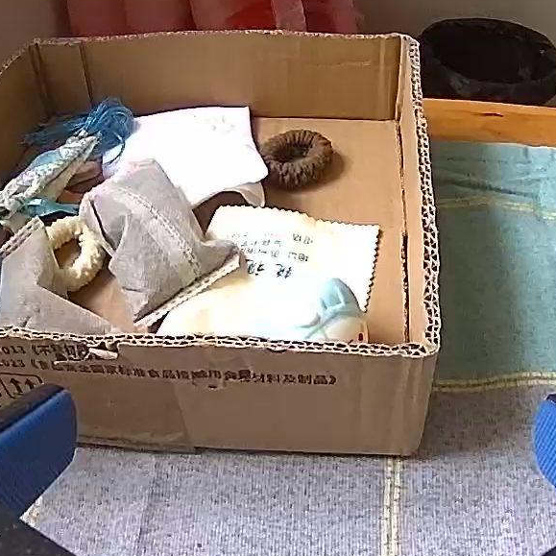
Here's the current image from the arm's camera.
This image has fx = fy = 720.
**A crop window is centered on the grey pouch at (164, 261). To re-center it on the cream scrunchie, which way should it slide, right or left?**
left

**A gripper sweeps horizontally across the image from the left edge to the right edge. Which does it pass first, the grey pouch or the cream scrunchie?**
the cream scrunchie

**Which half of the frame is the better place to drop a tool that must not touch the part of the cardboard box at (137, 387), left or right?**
right

